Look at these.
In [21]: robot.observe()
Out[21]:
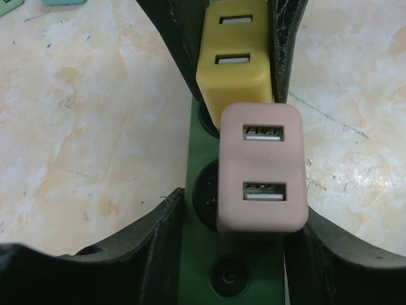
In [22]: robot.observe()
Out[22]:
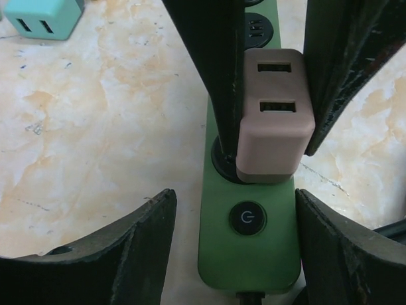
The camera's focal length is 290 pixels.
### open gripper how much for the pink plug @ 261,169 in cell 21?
0.025 meters.

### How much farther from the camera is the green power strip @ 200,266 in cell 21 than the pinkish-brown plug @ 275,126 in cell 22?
0.026 meters.

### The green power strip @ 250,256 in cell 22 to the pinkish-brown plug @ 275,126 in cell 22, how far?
0.056 meters.

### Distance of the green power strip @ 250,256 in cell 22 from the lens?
0.118 meters.

